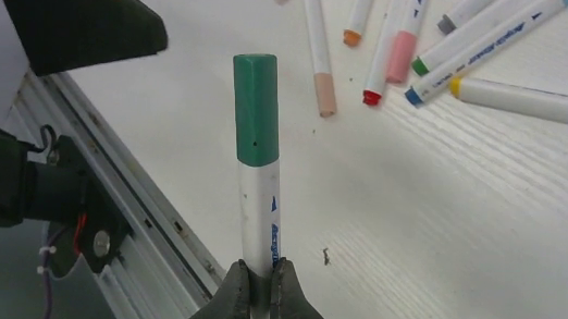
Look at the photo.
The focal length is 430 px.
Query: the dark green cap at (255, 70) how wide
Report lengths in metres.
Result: Just about 0.012 metres.
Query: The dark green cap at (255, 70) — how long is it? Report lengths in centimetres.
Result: Probably 3.0 centimetres.
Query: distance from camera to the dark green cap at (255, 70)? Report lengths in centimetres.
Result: Maybe 11.4 centimetres.
